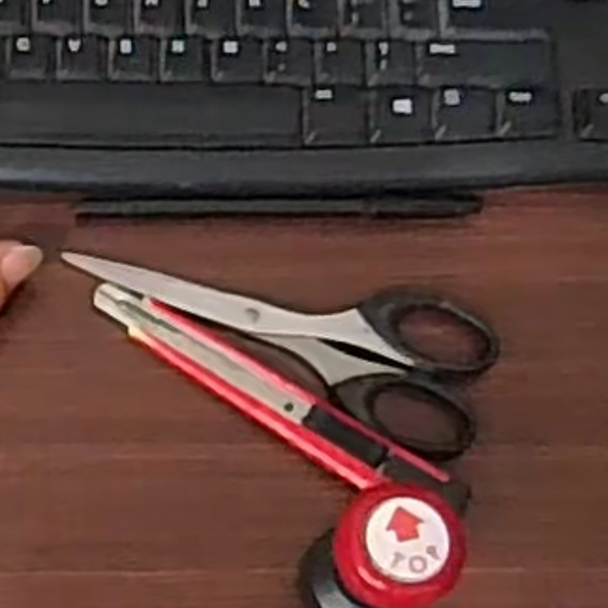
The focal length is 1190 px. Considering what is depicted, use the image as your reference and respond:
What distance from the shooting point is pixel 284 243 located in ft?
1.440

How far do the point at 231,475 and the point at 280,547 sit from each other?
1.14 inches

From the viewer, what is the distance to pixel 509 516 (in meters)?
0.415

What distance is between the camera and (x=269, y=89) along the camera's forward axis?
44.6cm

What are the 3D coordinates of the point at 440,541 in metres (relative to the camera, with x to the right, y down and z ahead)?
(0.037, 0.065, 0.332)

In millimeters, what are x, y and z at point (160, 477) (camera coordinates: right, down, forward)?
(-49, 59, 402)

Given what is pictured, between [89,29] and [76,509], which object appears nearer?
[76,509]

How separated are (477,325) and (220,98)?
124 mm

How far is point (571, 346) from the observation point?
443 millimetres

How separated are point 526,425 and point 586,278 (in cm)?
6.0

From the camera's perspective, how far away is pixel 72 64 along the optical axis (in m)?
0.437

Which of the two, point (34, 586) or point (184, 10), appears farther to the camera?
point (184, 10)

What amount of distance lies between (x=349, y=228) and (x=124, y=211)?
0.082 metres

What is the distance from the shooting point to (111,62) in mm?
439

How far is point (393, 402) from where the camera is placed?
1.385ft

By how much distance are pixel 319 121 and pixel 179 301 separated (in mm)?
85

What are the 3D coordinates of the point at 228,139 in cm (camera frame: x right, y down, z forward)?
(-2.8, -6.0, 44.3)

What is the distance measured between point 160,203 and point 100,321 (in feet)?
0.171

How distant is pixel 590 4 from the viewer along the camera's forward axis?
0.477 metres

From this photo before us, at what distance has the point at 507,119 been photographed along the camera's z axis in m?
0.456
